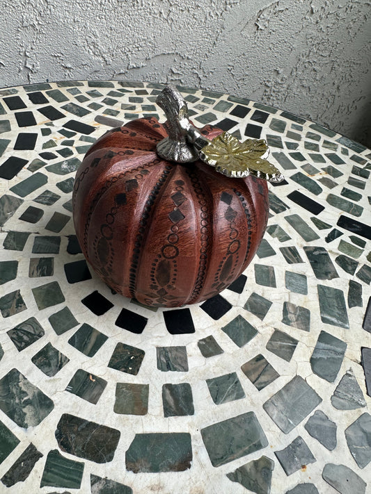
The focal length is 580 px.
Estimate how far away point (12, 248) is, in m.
0.478
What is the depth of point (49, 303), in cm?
44.2
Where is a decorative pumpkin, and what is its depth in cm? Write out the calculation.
Location: (163, 217)
Edges: (81, 164), (246, 267)
Size in the image = √((246 − 81)² + (267 − 164)²) = 195 px
True size ≈ 13.0 cm
Distance from the camera = focal length × true size ÷ size in the image = 580 × 13.0 ÷ 195 = 38.7 cm
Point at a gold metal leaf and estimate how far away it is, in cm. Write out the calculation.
Location: (240, 158)
Edges: (203, 147), (282, 176)
Size in the image = √((282 − 203)² + (176 − 147)²) = 84 px
True size ≈ 5.4 cm
Distance from the camera = focal length × true size ÷ size in the image = 580 × 5.4 ÷ 84 = 37.3 cm
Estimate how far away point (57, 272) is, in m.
0.466
